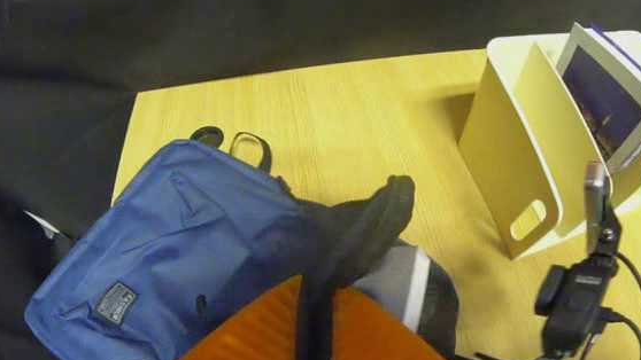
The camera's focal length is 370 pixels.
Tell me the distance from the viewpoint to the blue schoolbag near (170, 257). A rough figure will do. Approx. 0.26 metres.
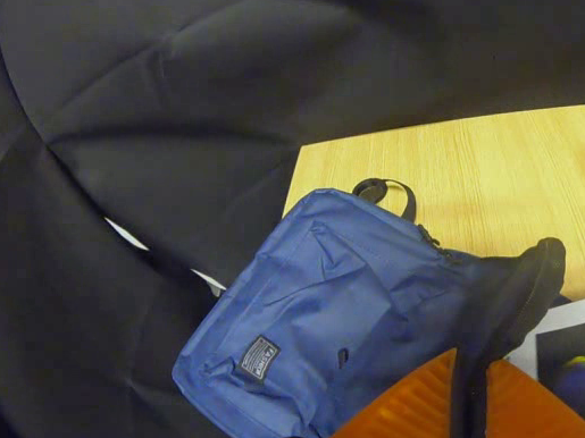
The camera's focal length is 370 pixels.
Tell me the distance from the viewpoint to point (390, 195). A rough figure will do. Approx. 0.53 metres.
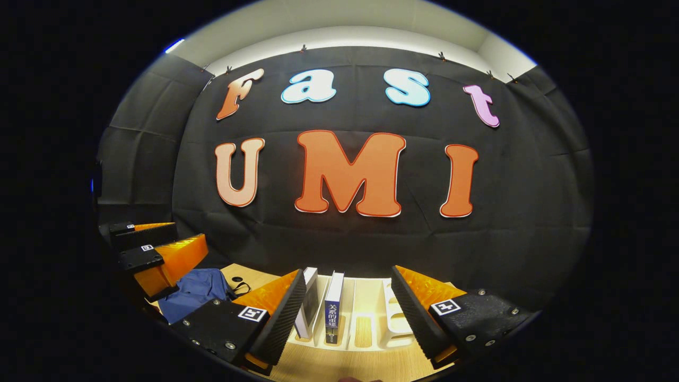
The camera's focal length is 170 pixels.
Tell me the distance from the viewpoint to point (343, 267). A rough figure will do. Approx. 0.66 metres.
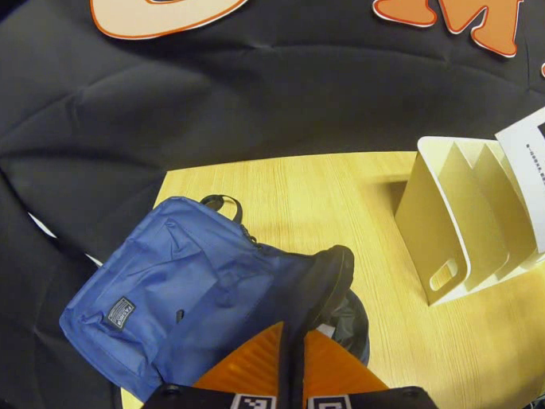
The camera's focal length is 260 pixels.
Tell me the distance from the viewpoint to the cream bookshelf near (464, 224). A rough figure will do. Approx. 0.35 metres.
